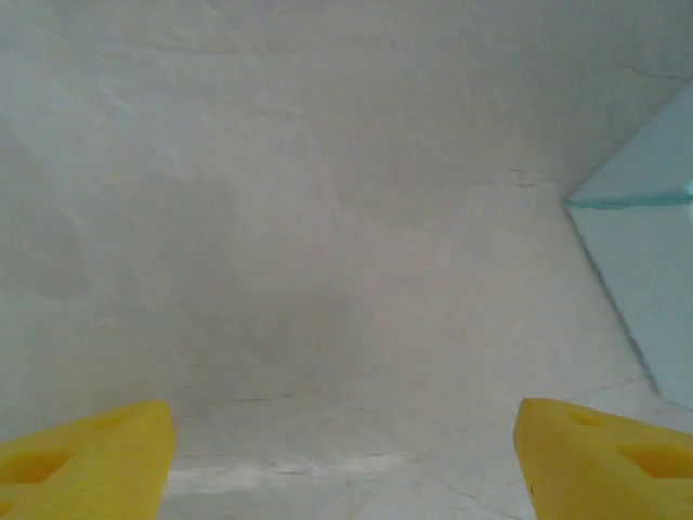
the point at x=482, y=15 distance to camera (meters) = 0.130
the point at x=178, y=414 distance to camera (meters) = 0.107
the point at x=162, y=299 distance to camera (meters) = 0.104
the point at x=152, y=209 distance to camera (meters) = 0.101
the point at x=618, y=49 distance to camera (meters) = 0.153
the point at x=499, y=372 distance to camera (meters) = 0.144
